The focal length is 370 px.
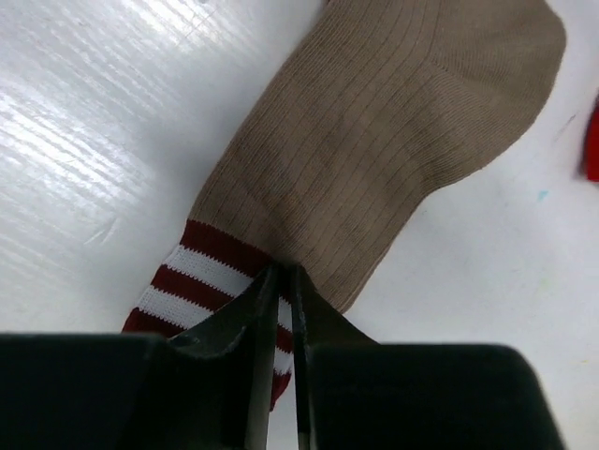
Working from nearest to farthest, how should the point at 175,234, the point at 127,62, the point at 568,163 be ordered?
the point at 127,62 → the point at 175,234 → the point at 568,163

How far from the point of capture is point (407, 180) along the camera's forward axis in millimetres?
150

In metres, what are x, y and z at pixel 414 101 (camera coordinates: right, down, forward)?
(0.044, -0.048, 0.138)

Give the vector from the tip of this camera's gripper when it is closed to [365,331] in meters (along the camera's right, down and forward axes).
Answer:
(0.039, 0.033, 0.030)

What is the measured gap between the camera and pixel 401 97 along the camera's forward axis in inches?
5.40

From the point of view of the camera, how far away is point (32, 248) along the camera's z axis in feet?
0.40

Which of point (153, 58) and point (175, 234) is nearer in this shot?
point (153, 58)

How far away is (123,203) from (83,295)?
0.04m

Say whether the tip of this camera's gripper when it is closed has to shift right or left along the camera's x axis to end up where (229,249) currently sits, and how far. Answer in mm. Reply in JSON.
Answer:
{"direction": "left", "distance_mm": 20}

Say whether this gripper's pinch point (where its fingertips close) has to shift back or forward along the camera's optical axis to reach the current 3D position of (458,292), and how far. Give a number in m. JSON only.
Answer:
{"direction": "forward", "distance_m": 0.038}

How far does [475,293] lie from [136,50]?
0.19 meters

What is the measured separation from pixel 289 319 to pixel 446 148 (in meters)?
0.10

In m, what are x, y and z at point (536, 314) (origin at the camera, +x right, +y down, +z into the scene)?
(0.139, 0.051, 0.212)

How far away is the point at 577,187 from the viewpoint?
18.5 centimetres

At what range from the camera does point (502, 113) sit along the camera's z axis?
14.9cm

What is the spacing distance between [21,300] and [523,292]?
0.770 feet

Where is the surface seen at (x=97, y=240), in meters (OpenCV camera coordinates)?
(-0.071, 0.005, 0.128)

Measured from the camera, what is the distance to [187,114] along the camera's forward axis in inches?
4.78

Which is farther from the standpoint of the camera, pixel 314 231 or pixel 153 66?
pixel 314 231

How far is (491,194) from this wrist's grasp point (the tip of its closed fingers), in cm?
10.4

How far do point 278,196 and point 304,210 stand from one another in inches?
0.46

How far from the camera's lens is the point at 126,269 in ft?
0.44

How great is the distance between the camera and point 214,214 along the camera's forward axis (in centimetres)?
13.2

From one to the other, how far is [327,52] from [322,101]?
0.02m

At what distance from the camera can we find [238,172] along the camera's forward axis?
130 mm

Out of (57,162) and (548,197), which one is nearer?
(57,162)

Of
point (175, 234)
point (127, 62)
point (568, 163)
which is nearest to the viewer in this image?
point (127, 62)
